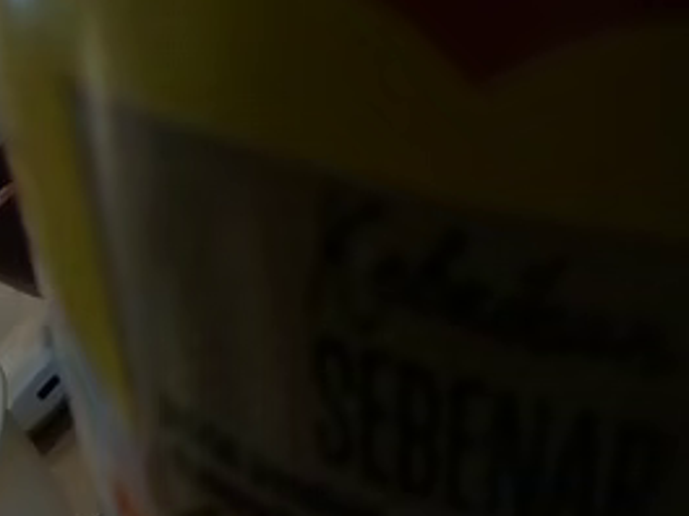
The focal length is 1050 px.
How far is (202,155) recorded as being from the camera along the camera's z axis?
56 mm

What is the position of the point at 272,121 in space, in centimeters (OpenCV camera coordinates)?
(-0.3, -0.7, 5.3)

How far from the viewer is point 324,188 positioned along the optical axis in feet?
0.175

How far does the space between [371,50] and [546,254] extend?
1.3cm

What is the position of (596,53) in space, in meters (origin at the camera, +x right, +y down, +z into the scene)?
(0.011, -0.009, 0.046)

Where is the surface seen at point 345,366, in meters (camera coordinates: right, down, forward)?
(0.000, 0.006, 0.057)

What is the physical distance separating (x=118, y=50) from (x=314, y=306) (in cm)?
1.7

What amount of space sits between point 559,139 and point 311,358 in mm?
19

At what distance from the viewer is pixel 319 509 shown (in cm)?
6.2

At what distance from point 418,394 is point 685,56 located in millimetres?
23

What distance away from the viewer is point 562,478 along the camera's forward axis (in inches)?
2.14

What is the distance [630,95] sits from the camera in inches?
1.81

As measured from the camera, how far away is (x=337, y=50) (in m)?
0.050

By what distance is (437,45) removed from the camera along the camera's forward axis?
0.048 meters

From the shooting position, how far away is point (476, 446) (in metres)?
0.056

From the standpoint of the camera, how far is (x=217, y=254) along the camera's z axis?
0.058 meters
